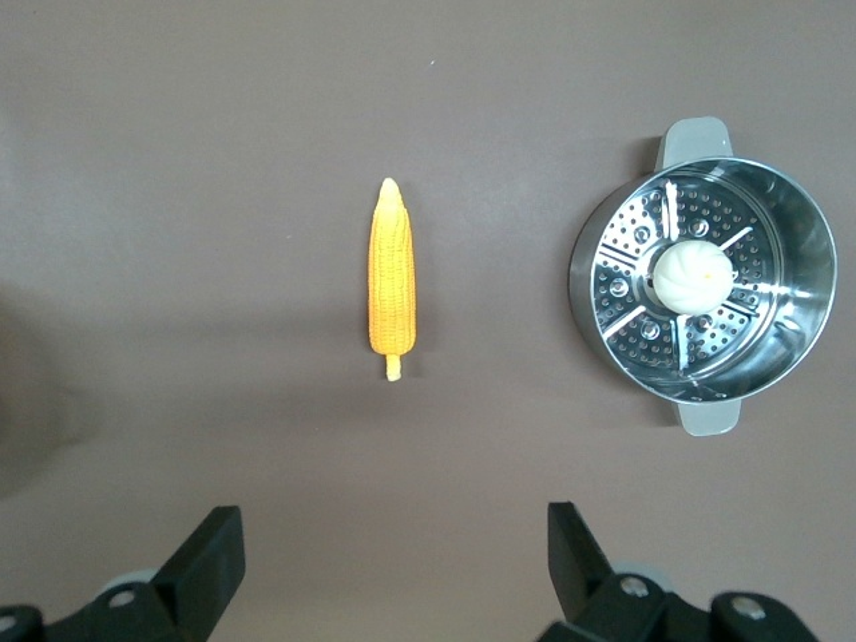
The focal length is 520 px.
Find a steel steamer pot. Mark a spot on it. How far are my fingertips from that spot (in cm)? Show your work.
Where the fingertips would meet: at (396, 511), depth ≈ 16.4 cm
Steel steamer pot: at (589, 268), depth ≈ 50.7 cm
Ahead = object depth − fingertip depth = 50.7 − 16.4 = 34.3 cm
Right of the fingertips ≈ 16.6 cm
Down from the fingertips ≈ -11.4 cm
Total distance = √(ahead² + right² + down²) = √(34.3² + 16.6² + (-11.4)²) = 39.8 cm
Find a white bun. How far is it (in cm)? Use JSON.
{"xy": [692, 274], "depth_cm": 52.3}
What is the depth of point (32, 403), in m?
0.586
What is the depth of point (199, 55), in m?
0.537
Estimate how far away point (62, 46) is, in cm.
53.5
